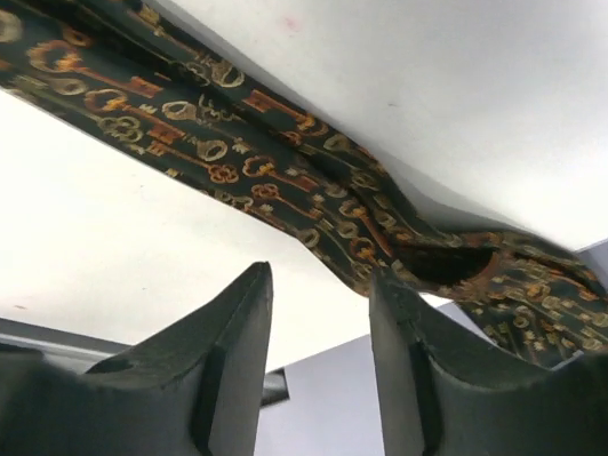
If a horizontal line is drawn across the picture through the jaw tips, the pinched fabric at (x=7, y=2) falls above it.
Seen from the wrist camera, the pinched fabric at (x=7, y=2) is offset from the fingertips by 0.068 m to the left.
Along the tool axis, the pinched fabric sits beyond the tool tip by 0.024 m.
